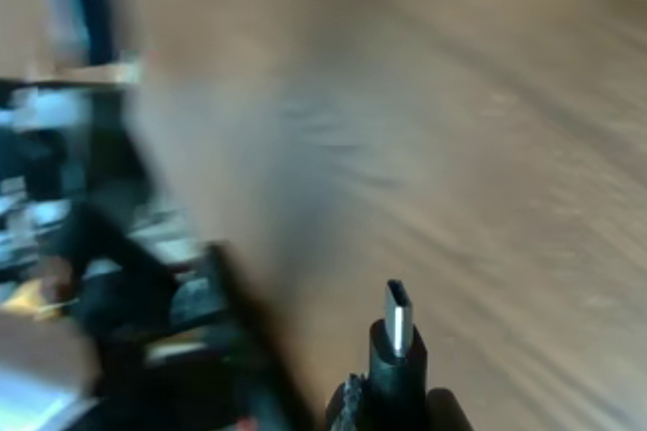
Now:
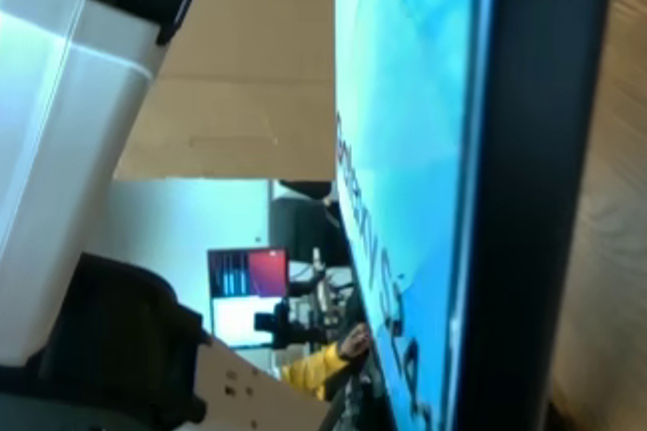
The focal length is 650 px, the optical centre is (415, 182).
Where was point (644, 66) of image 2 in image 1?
out of view
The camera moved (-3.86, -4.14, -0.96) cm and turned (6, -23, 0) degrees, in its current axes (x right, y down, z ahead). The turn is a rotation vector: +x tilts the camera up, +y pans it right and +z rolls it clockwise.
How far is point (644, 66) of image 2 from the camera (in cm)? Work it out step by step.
In image 1: out of view, so can't triangulate
Depth ≈ 42.9 cm
